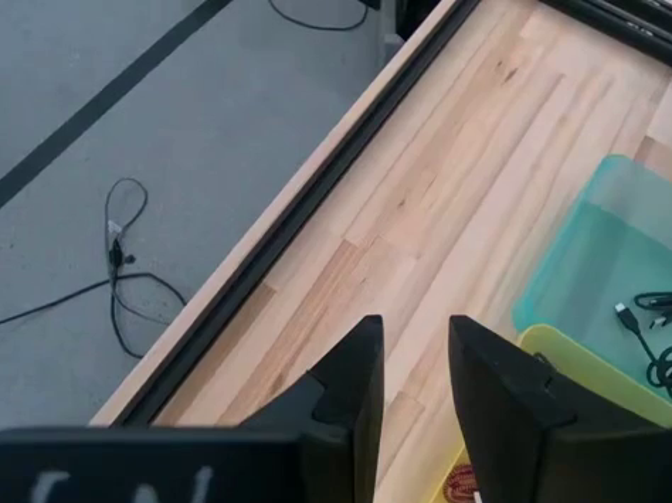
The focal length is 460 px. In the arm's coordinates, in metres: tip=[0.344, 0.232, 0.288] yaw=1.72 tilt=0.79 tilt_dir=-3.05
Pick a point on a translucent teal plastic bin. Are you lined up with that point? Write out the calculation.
Translucent teal plastic bin: pixel (644, 241)
Going straight down, the gripper lands at: (372, 436)
Gap right in the picture ≈ 0.277 m
Gap up in the picture ≈ 0.187 m
Picture right, in the arm's axes = (cos(yaw), sin(yaw)) = (cos(1.72), sin(1.72)) = (-0.149, 0.989)
Picture up, in the arm's axes = (-sin(yaw), cos(yaw)) = (-0.989, -0.149)
Move = gap right * picture right + gap up * picture up = 0.277 * (-0.149, 0.989) + 0.187 * (-0.989, -0.149) = (-0.226, 0.246) m
Goal = tip + move = (0.344, 0.232) + (-0.226, 0.246) = (0.118, 0.478) m
Length of the move = sqrt((-0.226)^2 + 0.246^2) = 0.334 m
Lined up (within 0.02 m)? 0.334 >= 0.02, so no
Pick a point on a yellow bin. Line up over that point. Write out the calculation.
Yellow bin: pixel (577, 363)
Going straight down, the gripper lands at: (372, 436)
Gap right in the picture ≈ 0.162 m
Gap up in the picture ≈ 0.051 m
Picture right, in the arm's axes = (cos(yaw), sin(yaw)) = (cos(1.72), sin(1.72)) = (-0.149, 0.989)
Picture up, in the arm's axes = (-sin(yaw), cos(yaw)) = (-0.989, -0.149)
Move = gap right * picture right + gap up * picture up = 0.162 * (-0.149, 0.989) + 0.051 * (-0.989, -0.149) = (-0.075, 0.153) m
Goal = tip + move = (0.344, 0.232) + (-0.075, 0.153) = (0.269, 0.385) m
Length of the move = sqrt((-0.075)^2 + 0.153^2) = 0.170 m
Lined up already (within 0.02 m)? 0.170 >= 0.02, so no
